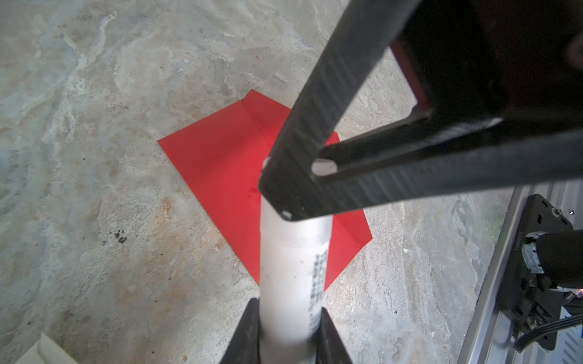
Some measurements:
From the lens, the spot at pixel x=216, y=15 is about 0.29 m away.
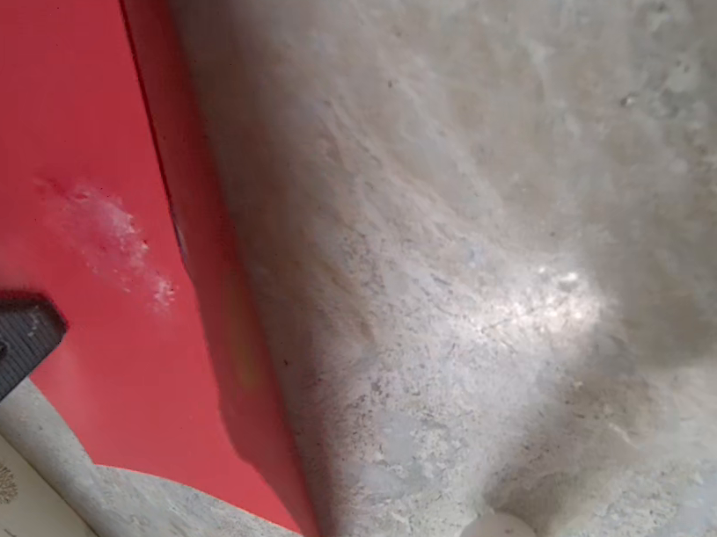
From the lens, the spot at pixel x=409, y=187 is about 0.12 m away.
